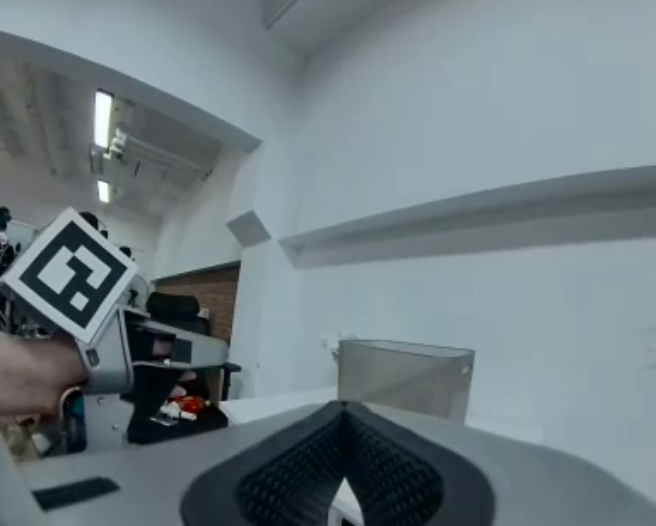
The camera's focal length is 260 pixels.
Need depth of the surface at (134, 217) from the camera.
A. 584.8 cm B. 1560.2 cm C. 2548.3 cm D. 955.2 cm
A
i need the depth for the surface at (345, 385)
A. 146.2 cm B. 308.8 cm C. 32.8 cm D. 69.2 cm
D
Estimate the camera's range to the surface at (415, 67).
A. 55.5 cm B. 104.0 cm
B
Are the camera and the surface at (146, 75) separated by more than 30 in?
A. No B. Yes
B
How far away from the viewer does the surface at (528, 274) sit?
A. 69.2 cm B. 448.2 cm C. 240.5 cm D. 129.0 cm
A
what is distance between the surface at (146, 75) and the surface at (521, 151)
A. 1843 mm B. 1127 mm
A
